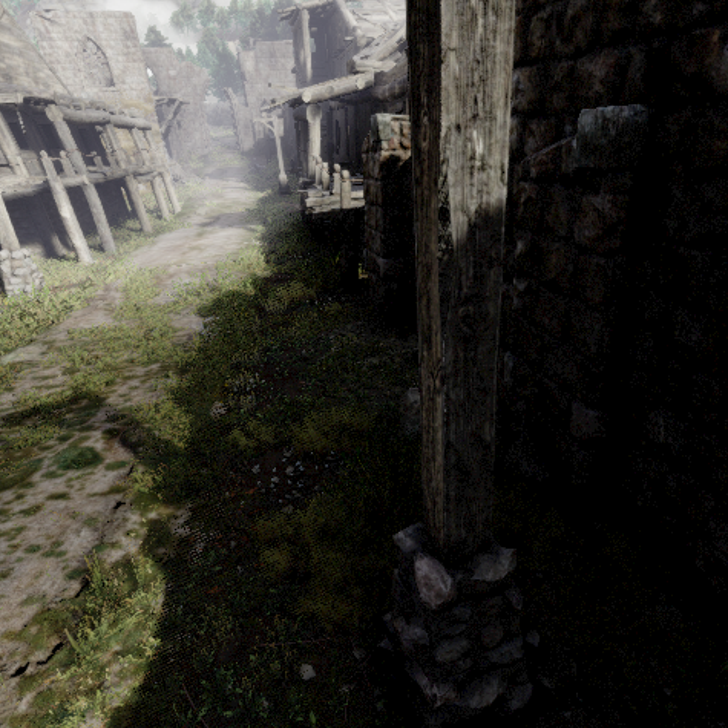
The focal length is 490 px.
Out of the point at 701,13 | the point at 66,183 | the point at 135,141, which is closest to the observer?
the point at 701,13

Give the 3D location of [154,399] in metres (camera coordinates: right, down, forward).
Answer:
(-2.93, 0.51, 7.02)

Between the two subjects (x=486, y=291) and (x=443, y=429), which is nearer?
(x=486, y=291)

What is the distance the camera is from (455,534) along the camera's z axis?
2.56m

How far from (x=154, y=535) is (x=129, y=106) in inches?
1538

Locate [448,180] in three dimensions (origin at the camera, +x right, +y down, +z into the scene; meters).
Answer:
(0.32, -0.69, 1.84)

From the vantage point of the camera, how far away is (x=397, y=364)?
769 cm

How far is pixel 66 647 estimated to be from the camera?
3621mm

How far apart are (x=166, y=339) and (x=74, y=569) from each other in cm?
552

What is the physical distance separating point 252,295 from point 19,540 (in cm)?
765

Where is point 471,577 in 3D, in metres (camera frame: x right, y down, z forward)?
(0.59, 1.16, 2.62)

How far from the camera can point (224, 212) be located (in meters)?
27.4

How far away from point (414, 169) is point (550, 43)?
3190 mm

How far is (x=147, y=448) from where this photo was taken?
19.4 feet

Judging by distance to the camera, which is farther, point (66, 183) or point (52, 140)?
point (52, 140)

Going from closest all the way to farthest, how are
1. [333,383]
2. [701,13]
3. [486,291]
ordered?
[486,291], [701,13], [333,383]

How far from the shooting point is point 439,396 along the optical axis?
2.26 meters

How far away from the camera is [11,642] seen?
12.1 feet

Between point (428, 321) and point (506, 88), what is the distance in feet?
3.10

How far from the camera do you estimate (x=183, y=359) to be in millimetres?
8222

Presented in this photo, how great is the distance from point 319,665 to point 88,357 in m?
7.09

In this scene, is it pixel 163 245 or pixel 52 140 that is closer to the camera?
pixel 163 245

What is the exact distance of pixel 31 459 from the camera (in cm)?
595
